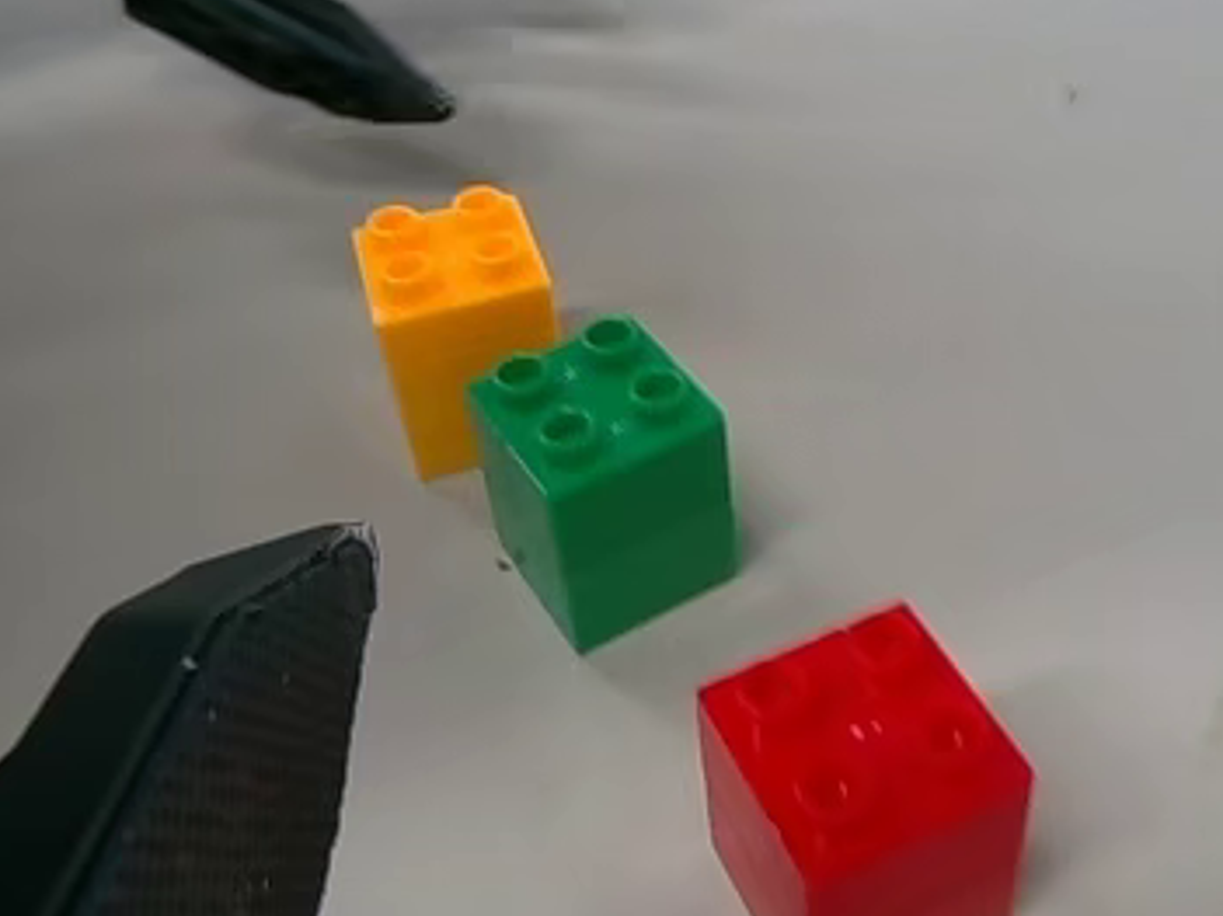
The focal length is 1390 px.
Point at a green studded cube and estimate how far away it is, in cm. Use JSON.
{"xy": [601, 437], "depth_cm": 21.2}
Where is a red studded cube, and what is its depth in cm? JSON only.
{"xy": [862, 774], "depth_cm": 16.5}
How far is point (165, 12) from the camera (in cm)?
30.1
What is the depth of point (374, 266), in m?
0.245
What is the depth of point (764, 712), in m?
0.171
